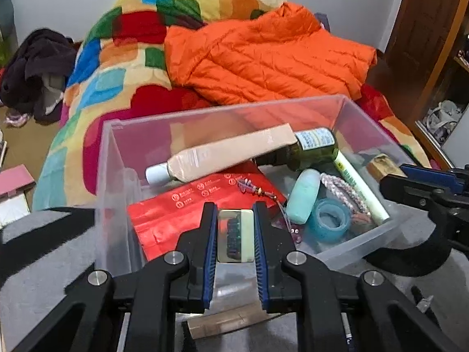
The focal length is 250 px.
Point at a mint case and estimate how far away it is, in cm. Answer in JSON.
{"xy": [301, 197], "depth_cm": 22.5}
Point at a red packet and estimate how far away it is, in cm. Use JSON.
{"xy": [187, 205], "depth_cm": 19.5}
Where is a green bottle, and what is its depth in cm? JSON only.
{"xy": [301, 148], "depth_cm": 24.7}
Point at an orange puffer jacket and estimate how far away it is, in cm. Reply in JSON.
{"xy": [268, 58], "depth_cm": 49.5}
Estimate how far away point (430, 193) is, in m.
0.123
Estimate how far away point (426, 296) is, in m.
0.159
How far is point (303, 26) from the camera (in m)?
0.593
